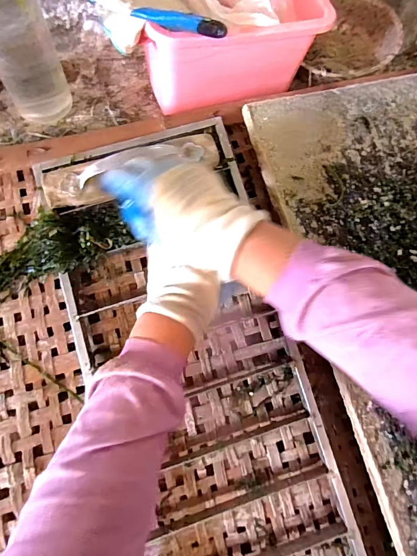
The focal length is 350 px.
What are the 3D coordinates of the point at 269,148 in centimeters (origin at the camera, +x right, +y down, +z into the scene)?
(7.9, -16.7, 43.4)

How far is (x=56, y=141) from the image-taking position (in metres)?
0.448

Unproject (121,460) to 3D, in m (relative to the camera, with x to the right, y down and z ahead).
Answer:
(-0.063, 0.132, 0.259)

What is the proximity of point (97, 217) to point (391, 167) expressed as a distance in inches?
15.63

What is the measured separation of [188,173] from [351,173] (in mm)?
251

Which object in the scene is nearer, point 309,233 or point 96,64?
point 309,233

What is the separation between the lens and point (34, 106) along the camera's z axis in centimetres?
51.1

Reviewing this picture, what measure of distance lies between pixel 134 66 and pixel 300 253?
536 millimetres

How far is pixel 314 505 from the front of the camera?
42.6 cm

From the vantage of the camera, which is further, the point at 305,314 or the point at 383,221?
the point at 383,221

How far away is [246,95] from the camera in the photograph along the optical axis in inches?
21.38

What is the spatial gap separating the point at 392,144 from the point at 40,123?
1.738 ft

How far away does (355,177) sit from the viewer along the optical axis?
45.1cm

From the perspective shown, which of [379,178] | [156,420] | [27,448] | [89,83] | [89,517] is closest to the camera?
[89,517]

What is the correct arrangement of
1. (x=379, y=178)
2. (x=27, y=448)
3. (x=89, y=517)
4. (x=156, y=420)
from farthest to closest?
(x=379, y=178), (x=27, y=448), (x=156, y=420), (x=89, y=517)

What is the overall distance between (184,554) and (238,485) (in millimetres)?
97

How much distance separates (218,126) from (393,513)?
49.1 centimetres

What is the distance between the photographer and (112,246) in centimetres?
41.6

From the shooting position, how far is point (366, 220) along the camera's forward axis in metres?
0.439

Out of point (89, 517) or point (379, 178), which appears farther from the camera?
point (379, 178)

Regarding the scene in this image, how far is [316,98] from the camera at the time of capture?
0.459 metres

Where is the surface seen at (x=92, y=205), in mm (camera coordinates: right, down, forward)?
(-144, -91, 419)

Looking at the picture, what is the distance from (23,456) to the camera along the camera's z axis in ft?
1.309
